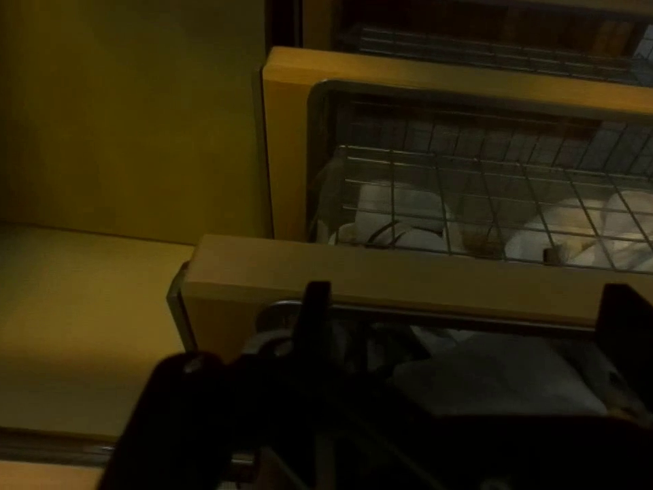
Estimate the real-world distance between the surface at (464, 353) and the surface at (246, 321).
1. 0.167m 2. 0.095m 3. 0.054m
1
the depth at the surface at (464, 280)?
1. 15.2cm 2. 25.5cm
2
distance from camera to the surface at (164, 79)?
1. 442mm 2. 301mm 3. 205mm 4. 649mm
4
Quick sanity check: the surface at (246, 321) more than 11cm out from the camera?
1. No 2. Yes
2
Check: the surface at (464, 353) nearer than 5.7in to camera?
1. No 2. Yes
1
